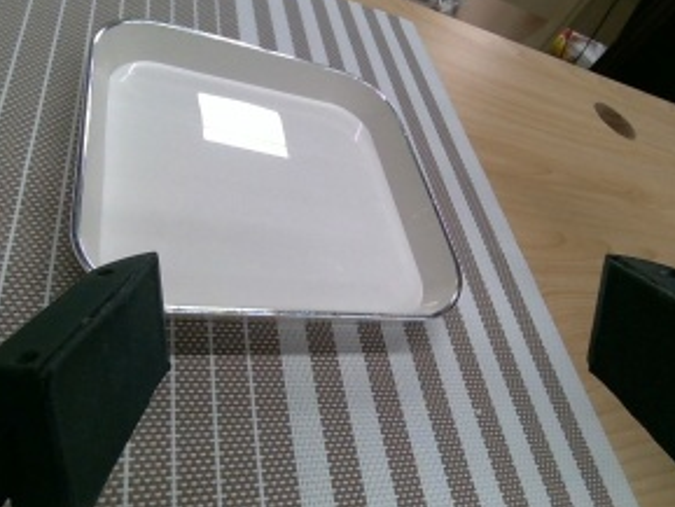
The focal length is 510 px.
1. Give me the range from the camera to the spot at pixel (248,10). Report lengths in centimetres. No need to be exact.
30cm
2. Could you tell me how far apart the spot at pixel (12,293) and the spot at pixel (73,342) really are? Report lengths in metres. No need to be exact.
0.11m
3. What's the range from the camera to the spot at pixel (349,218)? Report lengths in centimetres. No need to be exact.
24cm
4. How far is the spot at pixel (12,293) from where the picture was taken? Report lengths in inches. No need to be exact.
6in
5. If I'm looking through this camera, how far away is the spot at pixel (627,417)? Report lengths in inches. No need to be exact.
9in
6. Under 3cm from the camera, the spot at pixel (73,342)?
no
